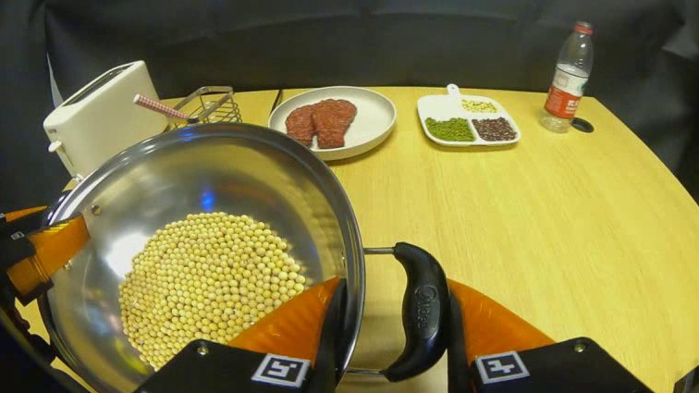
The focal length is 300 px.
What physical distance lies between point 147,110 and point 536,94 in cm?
81.3

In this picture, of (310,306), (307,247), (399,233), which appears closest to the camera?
(310,306)

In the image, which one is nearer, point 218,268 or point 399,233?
point 218,268

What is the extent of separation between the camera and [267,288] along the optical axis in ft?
0.68

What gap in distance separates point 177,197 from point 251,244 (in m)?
0.10

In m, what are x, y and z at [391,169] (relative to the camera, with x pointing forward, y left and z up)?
(0.398, -0.057, 0.041)

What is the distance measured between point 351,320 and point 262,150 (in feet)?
0.52

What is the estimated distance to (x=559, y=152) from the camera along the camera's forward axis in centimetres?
38.8

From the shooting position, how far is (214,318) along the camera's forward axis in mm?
185

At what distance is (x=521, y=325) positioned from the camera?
0.09 meters

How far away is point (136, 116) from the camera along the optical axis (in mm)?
406

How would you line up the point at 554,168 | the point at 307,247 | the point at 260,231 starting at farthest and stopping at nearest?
the point at 554,168 → the point at 260,231 → the point at 307,247

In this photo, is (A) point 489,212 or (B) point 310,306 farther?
(A) point 489,212

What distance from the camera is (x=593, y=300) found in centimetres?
21.4

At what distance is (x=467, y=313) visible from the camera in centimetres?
10.3

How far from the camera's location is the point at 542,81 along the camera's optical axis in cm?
51.9

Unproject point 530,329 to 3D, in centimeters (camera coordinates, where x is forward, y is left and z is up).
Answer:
(8.2, -6.1, -5.7)

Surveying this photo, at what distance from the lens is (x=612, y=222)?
0.27 meters

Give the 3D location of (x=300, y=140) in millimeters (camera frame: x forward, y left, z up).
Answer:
(430, 73, 93)

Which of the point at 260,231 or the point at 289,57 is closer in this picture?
the point at 260,231

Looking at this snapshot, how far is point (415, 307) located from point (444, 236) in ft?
0.70

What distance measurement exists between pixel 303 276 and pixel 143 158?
0.638ft

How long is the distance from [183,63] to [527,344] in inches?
30.79
